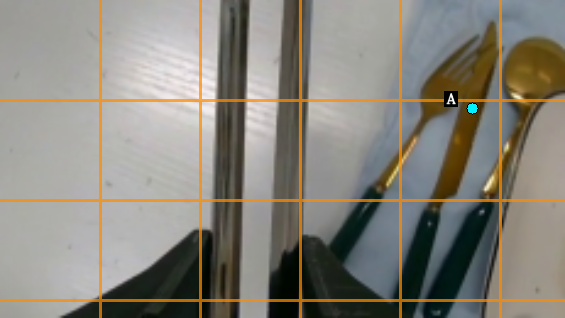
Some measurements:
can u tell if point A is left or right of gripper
Looks like right.
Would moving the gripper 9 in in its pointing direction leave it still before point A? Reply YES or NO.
NO
